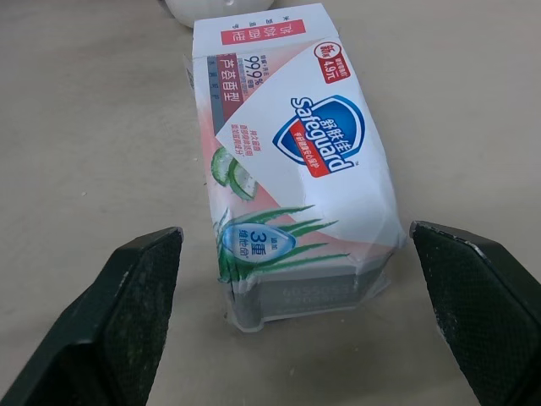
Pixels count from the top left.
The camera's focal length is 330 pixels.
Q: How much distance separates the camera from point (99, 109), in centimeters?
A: 15.9
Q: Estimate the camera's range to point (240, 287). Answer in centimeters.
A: 8.2
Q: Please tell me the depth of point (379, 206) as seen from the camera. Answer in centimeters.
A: 9.0
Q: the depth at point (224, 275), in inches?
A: 3.3
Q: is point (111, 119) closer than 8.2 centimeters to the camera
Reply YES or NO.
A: NO
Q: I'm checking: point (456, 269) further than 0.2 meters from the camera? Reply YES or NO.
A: NO
